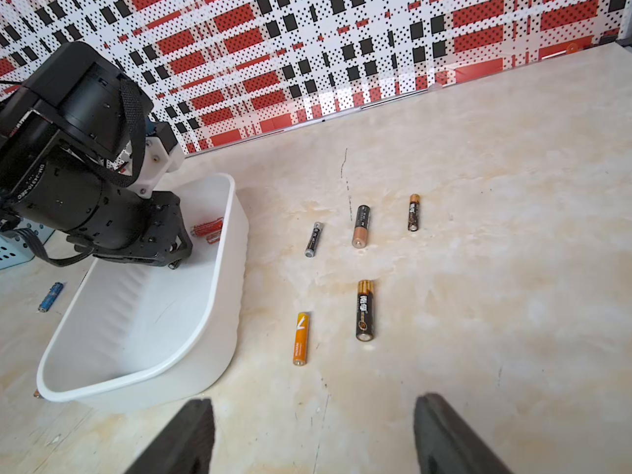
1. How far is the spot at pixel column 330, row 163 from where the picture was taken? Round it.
About 47 centimetres from the camera.
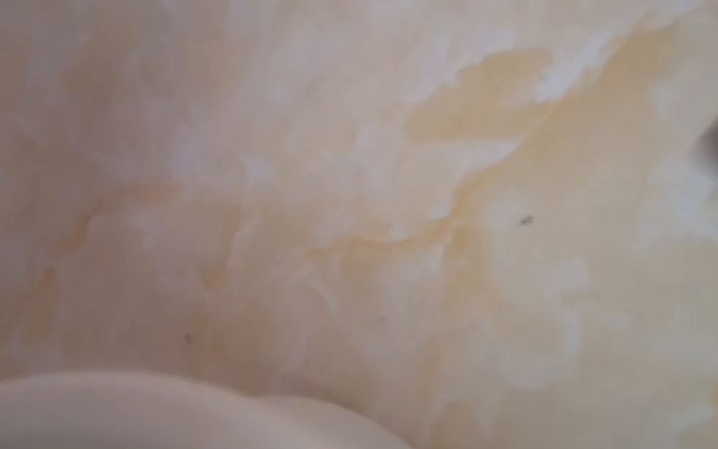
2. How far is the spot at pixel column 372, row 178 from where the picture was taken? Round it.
About 11 centimetres from the camera.
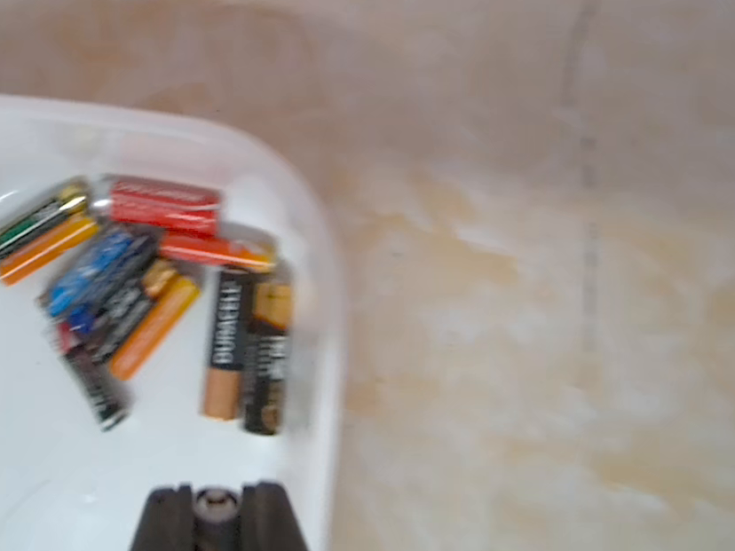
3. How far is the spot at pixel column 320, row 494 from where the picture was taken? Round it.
About 16 centimetres from the camera.
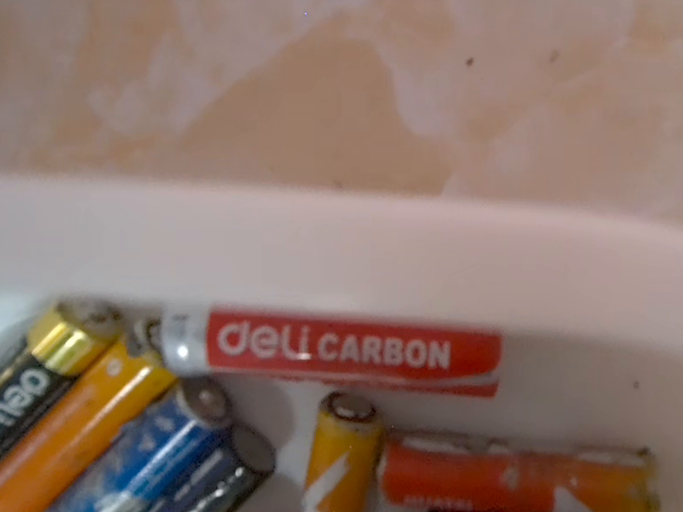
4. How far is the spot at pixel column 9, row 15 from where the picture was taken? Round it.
About 11 centimetres from the camera.
